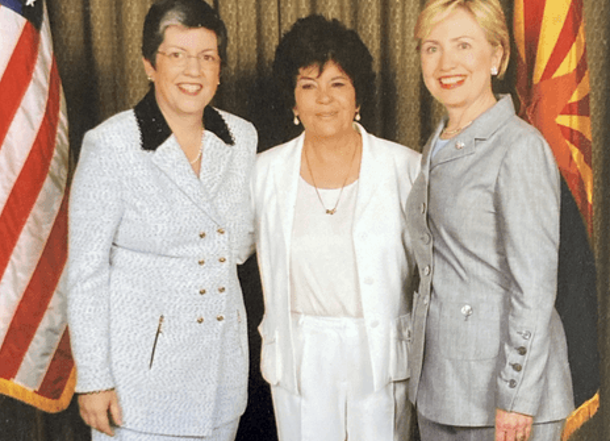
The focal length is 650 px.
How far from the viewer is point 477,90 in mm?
1432

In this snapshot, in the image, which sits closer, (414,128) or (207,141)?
(207,141)

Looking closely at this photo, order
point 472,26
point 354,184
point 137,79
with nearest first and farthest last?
point 472,26 → point 354,184 → point 137,79

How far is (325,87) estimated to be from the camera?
1.66 m

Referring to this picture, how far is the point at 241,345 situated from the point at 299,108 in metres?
0.63

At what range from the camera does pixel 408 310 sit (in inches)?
65.0

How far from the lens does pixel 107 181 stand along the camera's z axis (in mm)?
1522

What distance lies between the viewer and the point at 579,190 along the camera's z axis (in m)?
1.78

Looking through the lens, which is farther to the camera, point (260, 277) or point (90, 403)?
point (260, 277)

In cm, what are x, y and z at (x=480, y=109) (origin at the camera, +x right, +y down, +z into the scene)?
(40, -25, 145)

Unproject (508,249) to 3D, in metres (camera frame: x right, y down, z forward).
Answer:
(0.41, 0.06, 1.29)

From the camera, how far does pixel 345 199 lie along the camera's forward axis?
165 cm

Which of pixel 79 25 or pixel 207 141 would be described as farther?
pixel 79 25

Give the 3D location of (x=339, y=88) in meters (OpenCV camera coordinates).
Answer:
(0.09, -0.34, 1.68)

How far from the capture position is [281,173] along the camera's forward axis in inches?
66.3

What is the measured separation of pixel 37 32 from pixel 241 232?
2.52 feet

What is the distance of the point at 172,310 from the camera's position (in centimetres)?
156

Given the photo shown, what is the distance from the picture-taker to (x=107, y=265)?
1.53 metres

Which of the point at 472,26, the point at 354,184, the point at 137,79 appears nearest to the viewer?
the point at 472,26

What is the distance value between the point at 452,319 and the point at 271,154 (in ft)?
2.14

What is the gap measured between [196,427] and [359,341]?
0.44 meters

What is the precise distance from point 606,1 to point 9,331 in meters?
1.99

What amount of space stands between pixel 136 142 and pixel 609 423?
1.68 m
